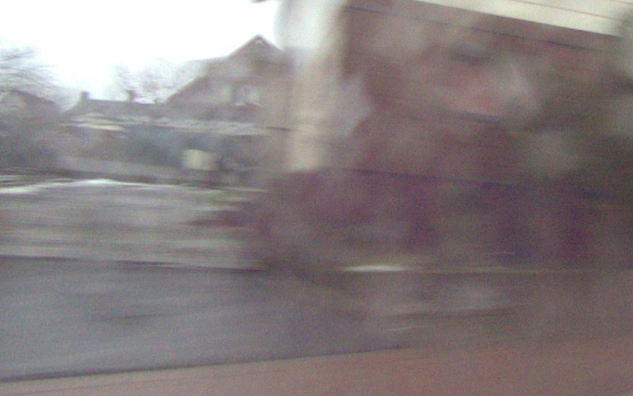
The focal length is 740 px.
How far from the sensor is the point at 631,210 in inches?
355

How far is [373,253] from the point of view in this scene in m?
9.02

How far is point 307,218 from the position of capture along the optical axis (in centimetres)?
964

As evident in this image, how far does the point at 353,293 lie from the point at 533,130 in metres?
3.24

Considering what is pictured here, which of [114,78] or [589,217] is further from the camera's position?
[114,78]

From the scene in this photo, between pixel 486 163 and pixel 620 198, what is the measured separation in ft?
7.36

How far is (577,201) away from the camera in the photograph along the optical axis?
11.0 meters

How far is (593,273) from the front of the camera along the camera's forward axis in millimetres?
8874

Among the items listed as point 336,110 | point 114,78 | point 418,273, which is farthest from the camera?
point 114,78

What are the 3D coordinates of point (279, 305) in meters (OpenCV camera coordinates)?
(-0.38, 1.12, 8.21)

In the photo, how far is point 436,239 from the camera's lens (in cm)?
936

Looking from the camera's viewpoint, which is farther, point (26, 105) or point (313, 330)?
point (26, 105)

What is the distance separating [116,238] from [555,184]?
6.80 meters

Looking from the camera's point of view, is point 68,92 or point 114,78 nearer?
point 68,92

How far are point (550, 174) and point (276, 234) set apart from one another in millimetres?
3575

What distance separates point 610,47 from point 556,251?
302 cm

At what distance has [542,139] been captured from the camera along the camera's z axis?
30.6ft

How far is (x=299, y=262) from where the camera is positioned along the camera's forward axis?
9166 millimetres

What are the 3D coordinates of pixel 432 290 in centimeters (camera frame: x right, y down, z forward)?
(127, 98, 804)

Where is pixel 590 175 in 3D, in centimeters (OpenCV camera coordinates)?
(351, -28, 911)

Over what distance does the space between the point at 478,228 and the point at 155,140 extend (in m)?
19.4

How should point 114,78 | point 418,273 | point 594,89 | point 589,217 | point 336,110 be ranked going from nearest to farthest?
point 418,273, point 589,217, point 594,89, point 336,110, point 114,78

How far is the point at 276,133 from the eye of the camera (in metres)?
15.5
